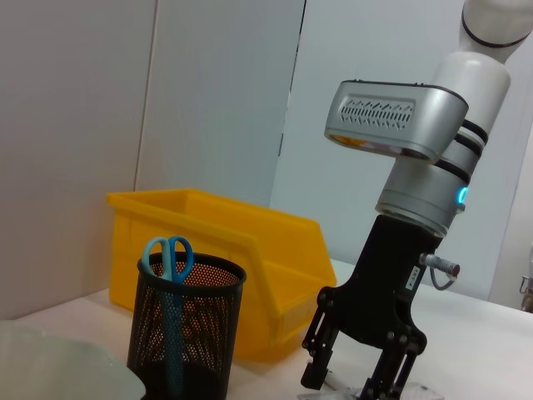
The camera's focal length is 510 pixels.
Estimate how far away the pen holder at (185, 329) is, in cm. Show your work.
Actual size ≈ 7.7 cm
Opposite edges: (133, 314), (237, 325)
Size in the image = √((237 − 133)² + (325 − 314)²) = 105 px
Distance from the camera = focal length × actual size ÷ size in the image = 510 × 7.7 ÷ 105 = 37.4 cm
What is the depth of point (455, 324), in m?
0.670
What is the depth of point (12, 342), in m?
0.347
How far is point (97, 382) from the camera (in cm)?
31.8
